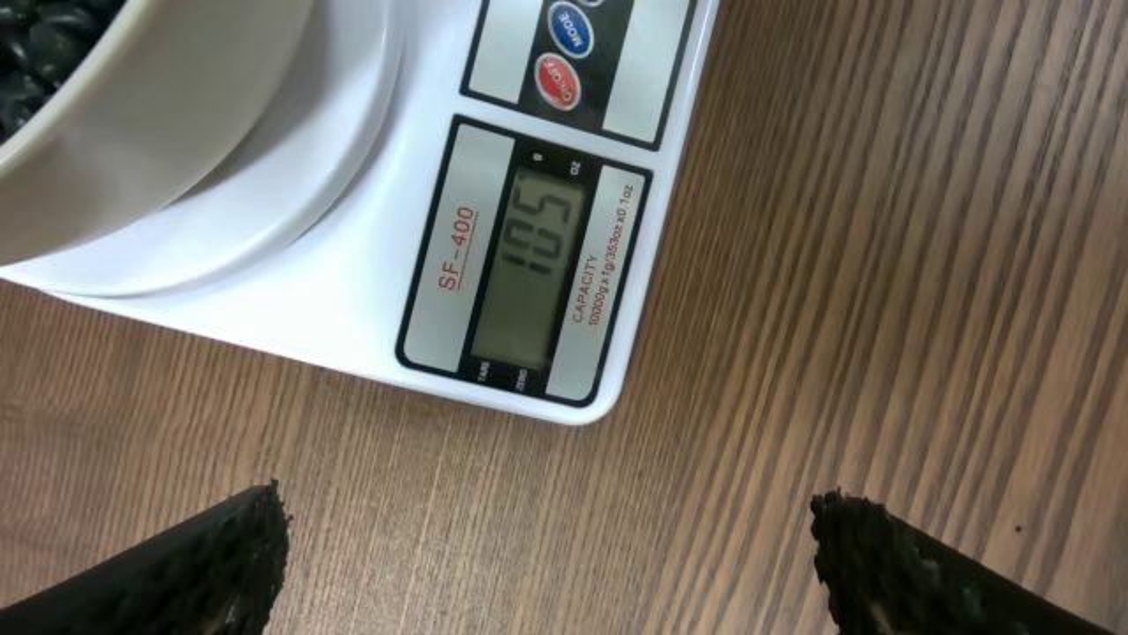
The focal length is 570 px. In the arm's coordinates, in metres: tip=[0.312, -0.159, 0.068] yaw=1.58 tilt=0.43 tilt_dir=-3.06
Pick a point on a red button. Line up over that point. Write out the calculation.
Red button: pixel (563, 78)
Spot straight below the gripper: (571, 423)
Error right in the image ≈ -0.003 m
Error up in the image ≈ 0.096 m
Image right, in the arm's axes = (cos(yaw), sin(yaw)) = (cos(1.58), sin(1.58)) = (-0.009, 1.000)
Image up, in the arm's axes = (-sin(yaw), cos(yaw)) = (-1.000, -0.009)
Move = error right × image right + error up × image up = -0.003 × (-0.009, 1.000) + 0.096 × (-1.000, -0.009) = (-0.096, -0.004) m
New position = tip + move = (0.312, -0.159) + (-0.096, -0.004) = (0.216, -0.163) m
Length of the move = √((-0.096)² + (-0.004)²) = 0.096 m
Lined up before moving (within 0.02 m)? 0.096 ≥ 0.02, so no
